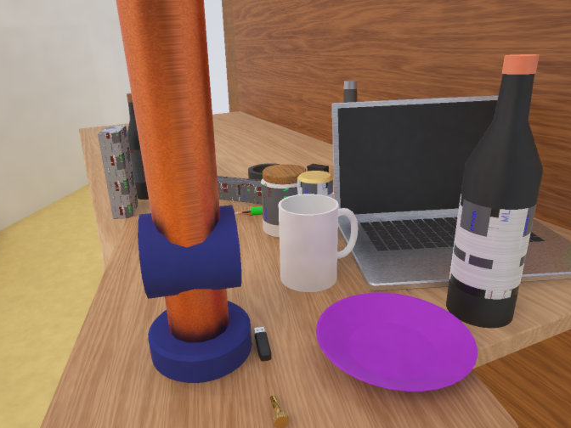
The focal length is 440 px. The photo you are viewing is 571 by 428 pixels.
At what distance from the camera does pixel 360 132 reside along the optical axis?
78.2 cm

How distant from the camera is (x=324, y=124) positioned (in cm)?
144.1

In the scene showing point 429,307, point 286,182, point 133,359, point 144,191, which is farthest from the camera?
point 144,191

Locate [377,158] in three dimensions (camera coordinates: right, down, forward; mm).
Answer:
(164, -100, 792)

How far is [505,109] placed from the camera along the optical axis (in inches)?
18.09

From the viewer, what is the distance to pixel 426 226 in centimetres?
76.6

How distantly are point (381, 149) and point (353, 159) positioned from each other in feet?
0.173

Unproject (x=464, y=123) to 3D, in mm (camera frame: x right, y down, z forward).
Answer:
(318, -161, 796)

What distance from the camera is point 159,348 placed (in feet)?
1.450

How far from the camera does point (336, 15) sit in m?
1.270

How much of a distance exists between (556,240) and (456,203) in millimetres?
168

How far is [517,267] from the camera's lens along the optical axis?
0.503 meters

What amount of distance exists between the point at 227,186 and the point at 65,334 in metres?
1.540

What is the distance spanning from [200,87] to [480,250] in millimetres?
353

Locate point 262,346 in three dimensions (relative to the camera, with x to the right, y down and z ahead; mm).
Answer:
(-25, 147, 483)

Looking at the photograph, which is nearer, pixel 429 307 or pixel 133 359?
pixel 133 359

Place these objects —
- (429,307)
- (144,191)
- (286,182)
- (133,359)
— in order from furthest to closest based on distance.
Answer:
(144,191) > (286,182) > (429,307) > (133,359)

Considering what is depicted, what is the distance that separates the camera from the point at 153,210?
39.8 cm

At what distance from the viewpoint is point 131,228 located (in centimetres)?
81.5

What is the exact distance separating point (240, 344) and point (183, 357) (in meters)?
0.059

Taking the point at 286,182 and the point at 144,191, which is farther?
the point at 144,191

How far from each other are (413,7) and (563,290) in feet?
2.293
